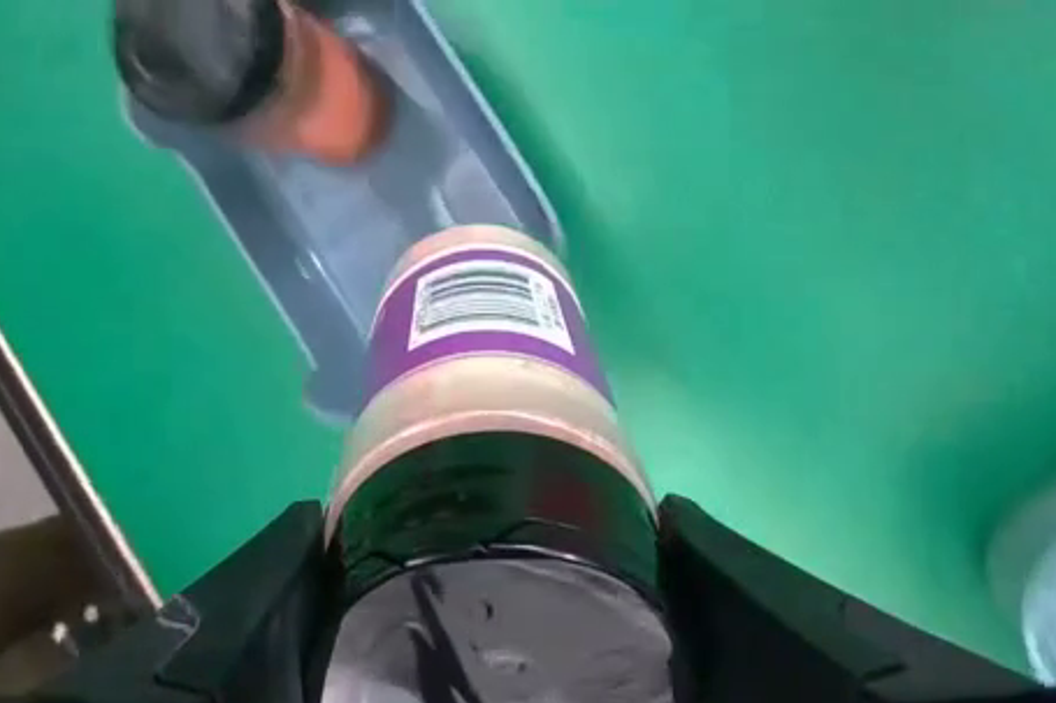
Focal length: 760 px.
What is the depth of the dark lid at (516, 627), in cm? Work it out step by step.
Real size ≈ 3.5 cm
Edges: (337, 627), (667, 627)
Size in the image = 667 - 337 = 330 px
Depth = focal length · real size / size in the image = 760 · 3.5 / 330 = 8.1 cm
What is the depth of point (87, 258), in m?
0.344
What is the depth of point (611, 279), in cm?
27.6
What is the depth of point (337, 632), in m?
0.082
